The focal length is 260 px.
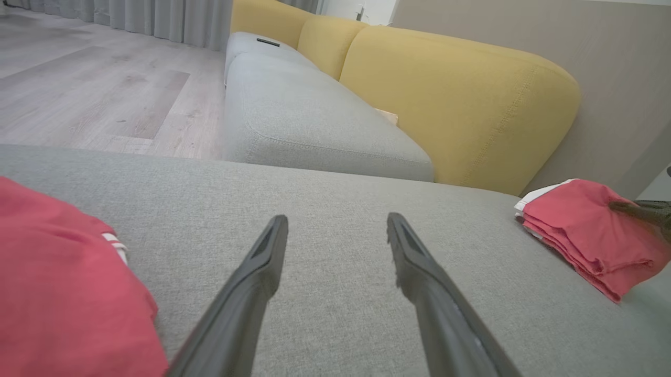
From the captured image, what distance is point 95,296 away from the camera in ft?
0.366

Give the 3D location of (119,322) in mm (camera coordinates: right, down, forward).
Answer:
(-96, 55, 109)

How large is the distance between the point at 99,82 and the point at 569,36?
6.760ft

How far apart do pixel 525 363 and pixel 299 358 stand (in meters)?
0.184

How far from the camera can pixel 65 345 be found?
90 mm

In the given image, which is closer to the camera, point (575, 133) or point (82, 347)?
point (82, 347)

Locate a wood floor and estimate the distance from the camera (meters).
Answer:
(79,78), 1.282 meters

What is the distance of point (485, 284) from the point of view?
26.1 centimetres

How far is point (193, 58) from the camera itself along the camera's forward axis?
234.3cm

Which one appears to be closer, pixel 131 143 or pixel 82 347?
pixel 82 347

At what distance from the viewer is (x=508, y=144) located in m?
0.683

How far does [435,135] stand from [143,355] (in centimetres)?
86.5

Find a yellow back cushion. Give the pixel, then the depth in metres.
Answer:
[456,105], 0.757 metres

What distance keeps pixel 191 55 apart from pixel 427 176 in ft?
9.032

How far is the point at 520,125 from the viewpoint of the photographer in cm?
65.3

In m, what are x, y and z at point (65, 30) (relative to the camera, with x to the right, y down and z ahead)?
(-2.265, -1.426, 1.980)

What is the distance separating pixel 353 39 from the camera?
145.4cm

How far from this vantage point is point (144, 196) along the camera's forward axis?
0.761ft

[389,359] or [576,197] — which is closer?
[389,359]
